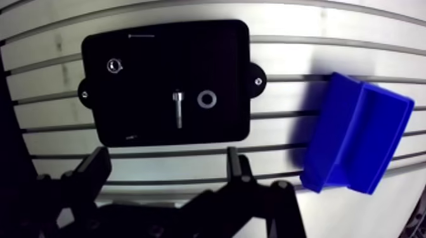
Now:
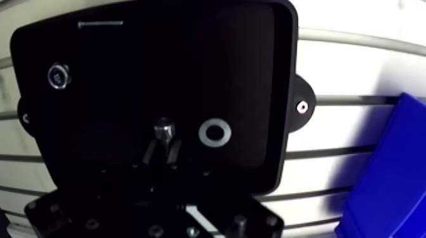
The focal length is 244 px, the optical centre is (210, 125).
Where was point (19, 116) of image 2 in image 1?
[79, 93]
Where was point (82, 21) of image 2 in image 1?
[130, 34]
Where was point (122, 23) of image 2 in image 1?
[153, 36]
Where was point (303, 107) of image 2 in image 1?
[258, 81]
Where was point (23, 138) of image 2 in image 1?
[77, 111]
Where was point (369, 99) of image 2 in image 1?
[308, 77]
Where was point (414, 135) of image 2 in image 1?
[339, 97]
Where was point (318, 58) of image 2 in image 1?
[266, 53]
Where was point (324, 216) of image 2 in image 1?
[290, 168]
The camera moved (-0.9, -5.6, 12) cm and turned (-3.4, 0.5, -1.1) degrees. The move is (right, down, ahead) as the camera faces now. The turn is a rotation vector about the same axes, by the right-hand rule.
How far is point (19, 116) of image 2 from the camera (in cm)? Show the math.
Match in image 1: (79, 93)
Lens distortion: too large to triangulate
Depth by eye: about 16.3 cm
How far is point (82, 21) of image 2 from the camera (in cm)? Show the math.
Match in image 1: (130, 34)
Lens distortion: too large to triangulate
Depth by eye: about 13.4 cm
